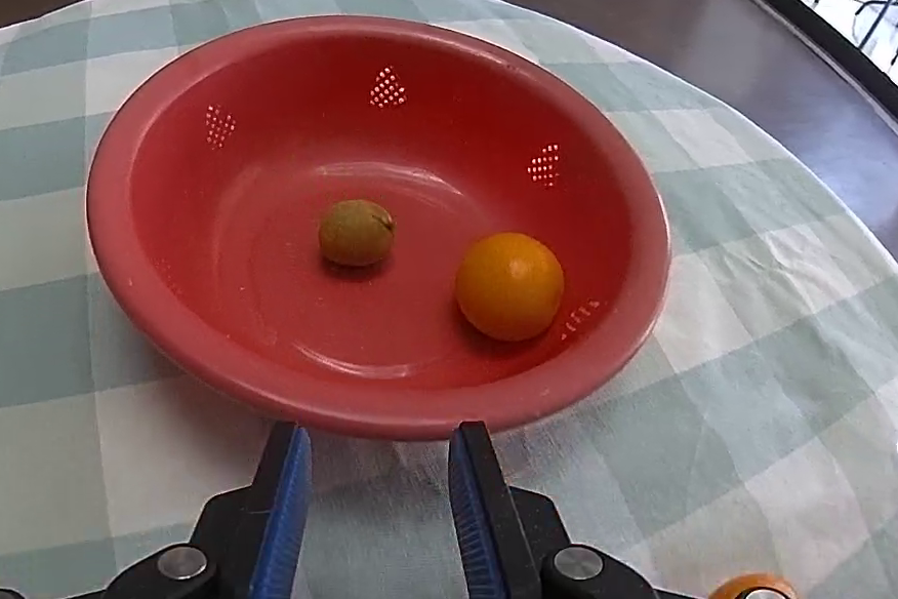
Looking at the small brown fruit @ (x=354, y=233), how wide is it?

Around 1.1 inches

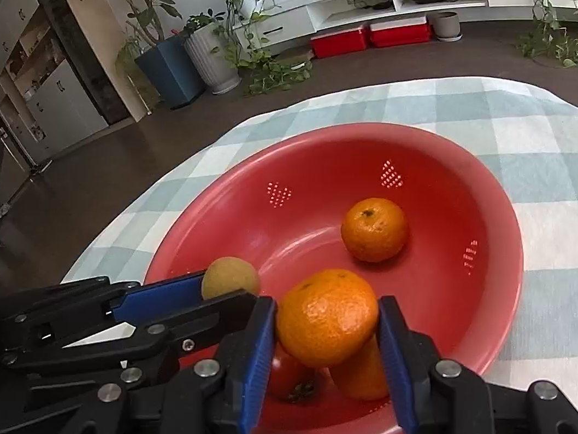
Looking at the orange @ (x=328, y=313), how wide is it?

Around 1.4 inches

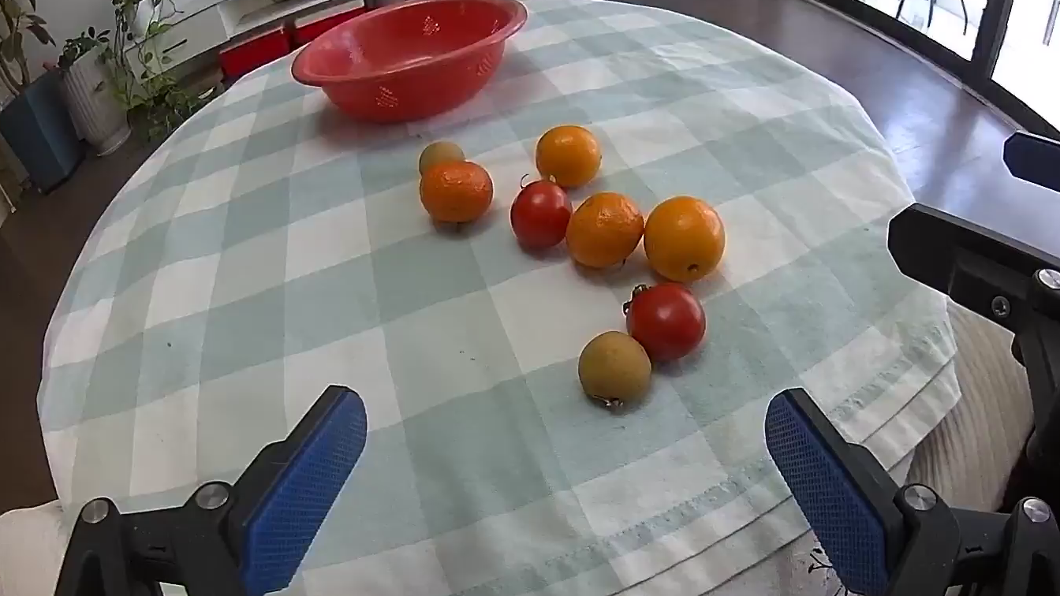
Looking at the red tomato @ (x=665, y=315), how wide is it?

Around 1.2 inches

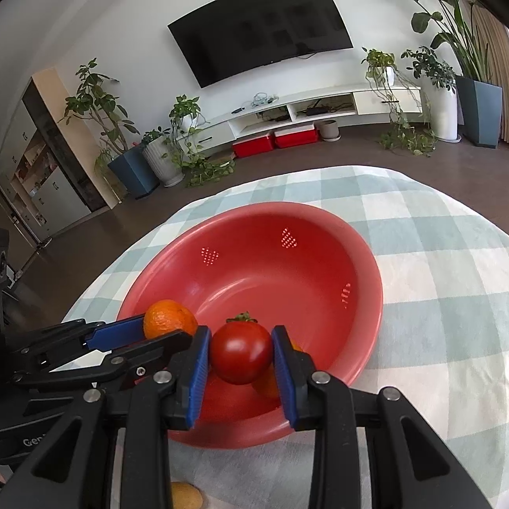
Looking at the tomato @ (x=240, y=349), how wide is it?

Around 1.3 inches

